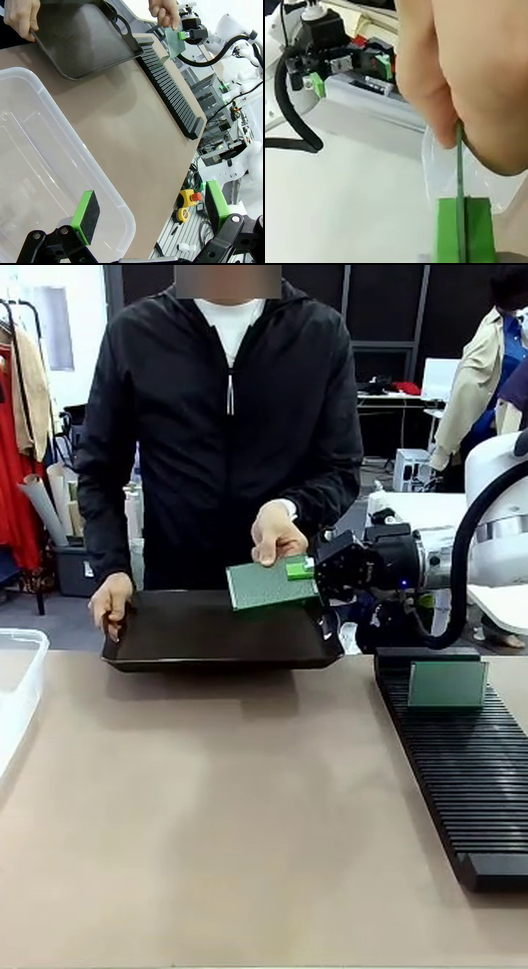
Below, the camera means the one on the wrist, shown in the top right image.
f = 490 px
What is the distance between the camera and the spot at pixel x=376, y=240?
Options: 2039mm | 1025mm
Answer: 2039mm
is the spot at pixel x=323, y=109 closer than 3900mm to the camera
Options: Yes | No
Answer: Yes
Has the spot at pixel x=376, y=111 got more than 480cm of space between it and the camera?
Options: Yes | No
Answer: No
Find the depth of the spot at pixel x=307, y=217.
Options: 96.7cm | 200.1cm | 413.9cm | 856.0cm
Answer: 200.1cm
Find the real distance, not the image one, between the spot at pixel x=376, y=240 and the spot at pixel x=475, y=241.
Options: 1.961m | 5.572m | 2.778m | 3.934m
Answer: 1.961m
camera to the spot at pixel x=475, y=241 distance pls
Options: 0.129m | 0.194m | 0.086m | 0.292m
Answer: 0.129m
